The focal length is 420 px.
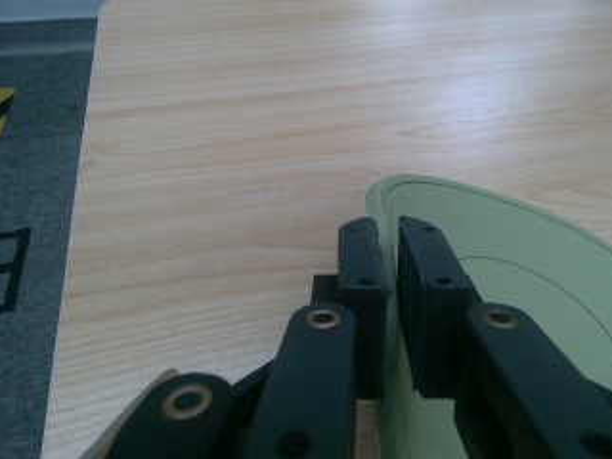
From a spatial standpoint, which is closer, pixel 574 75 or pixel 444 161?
pixel 444 161

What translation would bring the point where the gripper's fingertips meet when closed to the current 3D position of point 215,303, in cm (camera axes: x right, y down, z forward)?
(-5.5, 2.1, 5.3)

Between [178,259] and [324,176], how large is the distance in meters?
0.08

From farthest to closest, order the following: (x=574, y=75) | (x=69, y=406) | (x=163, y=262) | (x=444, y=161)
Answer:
(x=574, y=75), (x=444, y=161), (x=163, y=262), (x=69, y=406)

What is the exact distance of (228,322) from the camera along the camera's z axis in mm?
161

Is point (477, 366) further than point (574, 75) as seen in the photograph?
No

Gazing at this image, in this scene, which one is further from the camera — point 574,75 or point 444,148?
point 574,75

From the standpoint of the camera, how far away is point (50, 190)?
3.539ft

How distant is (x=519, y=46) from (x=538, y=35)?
0.03 meters

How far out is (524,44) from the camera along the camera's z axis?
27.7cm

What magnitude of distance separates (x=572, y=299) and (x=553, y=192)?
62 mm

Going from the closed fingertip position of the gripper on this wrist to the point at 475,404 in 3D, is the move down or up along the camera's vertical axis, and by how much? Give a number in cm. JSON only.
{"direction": "down", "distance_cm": 2.2}

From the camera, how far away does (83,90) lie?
4.283ft

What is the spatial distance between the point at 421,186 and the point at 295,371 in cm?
14.9

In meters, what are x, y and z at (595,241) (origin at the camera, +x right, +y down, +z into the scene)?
(0.129, 0.006, 0.173)

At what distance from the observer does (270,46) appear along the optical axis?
27.1 centimetres

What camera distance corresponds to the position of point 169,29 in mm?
282

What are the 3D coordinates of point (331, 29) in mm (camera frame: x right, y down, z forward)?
(18, -138, 285)

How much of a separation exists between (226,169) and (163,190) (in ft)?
0.10

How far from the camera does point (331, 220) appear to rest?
0.19 m

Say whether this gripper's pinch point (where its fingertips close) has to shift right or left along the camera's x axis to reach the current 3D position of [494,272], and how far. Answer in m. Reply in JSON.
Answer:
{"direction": "right", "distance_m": 0.060}

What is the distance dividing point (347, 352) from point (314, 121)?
7.16 inches

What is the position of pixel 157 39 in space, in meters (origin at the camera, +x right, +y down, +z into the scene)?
(-0.094, -0.122, 0.274)

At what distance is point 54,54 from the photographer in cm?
141.1

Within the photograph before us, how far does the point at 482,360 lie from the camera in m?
0.06

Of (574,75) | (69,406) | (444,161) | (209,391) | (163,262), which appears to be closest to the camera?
(209,391)

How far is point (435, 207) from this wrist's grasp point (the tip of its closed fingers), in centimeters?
8.6
